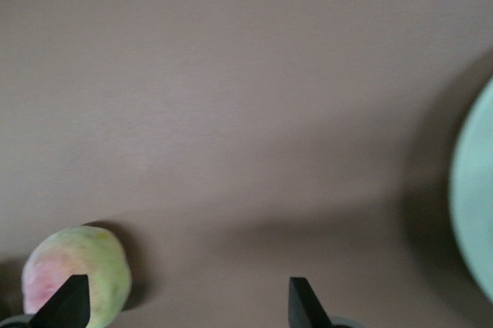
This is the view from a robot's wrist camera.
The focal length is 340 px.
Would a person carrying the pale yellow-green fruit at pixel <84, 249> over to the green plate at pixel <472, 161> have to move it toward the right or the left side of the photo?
right
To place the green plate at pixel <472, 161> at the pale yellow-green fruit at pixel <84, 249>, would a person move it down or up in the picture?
down
